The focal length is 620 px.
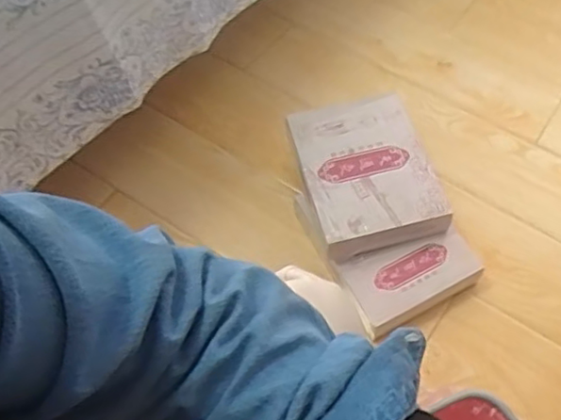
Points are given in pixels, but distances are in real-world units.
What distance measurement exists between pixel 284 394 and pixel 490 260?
29.45 inches

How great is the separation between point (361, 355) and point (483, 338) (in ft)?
2.161

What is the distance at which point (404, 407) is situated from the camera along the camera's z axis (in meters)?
0.357

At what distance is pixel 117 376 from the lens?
0.351 meters

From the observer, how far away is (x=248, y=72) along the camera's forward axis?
4.176ft

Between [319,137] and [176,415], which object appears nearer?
[176,415]

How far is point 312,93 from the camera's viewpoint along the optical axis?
1.262m

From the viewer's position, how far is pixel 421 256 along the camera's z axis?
3.144ft

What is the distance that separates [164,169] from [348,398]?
0.881m

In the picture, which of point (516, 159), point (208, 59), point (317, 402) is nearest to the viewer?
point (317, 402)

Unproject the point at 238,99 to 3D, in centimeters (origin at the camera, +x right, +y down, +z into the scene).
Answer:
(-8.1, -21.9, 123.8)

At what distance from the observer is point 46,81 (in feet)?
2.679

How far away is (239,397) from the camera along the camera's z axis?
14.30 inches

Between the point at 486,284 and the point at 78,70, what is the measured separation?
693mm

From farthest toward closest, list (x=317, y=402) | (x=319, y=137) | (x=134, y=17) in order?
(x=319, y=137)
(x=134, y=17)
(x=317, y=402)

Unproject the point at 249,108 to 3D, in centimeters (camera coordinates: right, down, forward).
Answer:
(-5.9, -19.9, 122.9)

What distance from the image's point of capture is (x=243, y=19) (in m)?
1.295

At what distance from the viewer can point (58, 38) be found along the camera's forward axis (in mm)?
785

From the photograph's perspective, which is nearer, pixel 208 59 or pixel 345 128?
pixel 345 128

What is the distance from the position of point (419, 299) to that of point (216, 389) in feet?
2.053

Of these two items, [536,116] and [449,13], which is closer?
[536,116]

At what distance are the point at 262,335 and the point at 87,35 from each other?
584 millimetres

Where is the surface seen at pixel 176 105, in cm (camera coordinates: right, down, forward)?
(-19.2, -19.7, 119.6)
